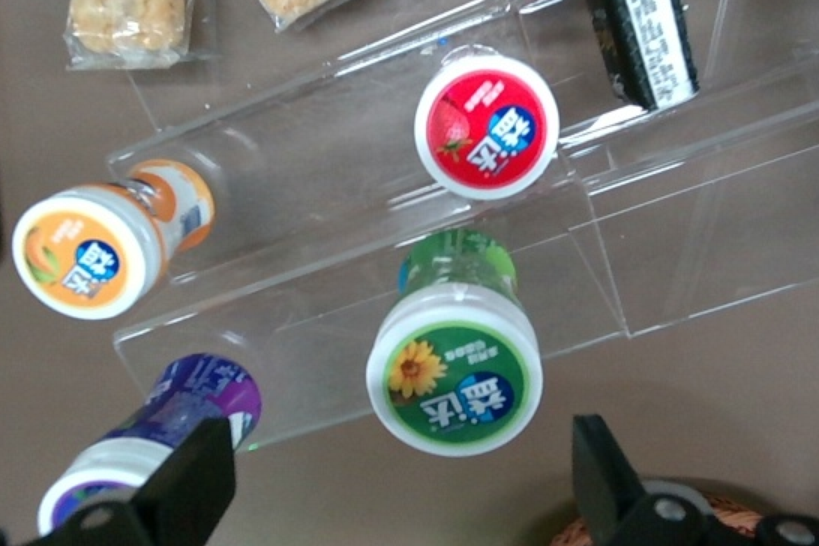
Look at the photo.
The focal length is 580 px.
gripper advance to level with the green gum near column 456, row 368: 2.4 cm
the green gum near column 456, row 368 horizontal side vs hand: right
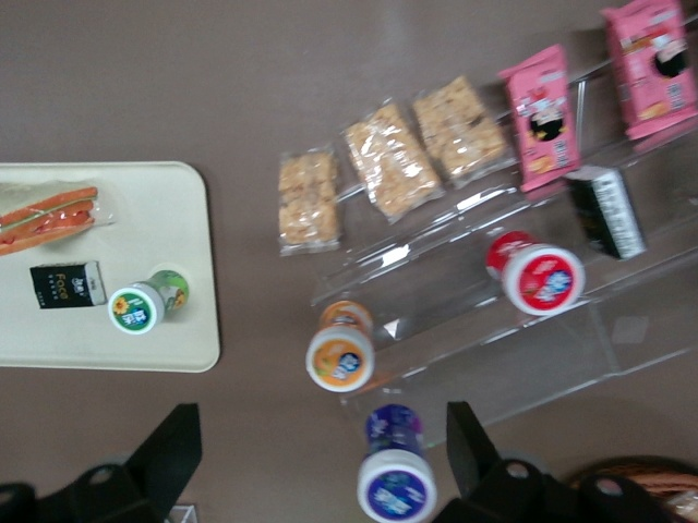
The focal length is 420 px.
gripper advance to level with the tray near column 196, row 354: 37.4 cm
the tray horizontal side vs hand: left
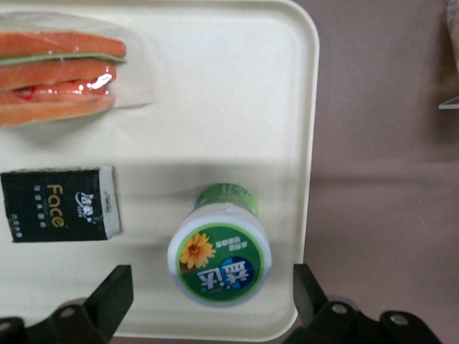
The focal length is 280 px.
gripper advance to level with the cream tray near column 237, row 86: 6.6 cm
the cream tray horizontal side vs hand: right
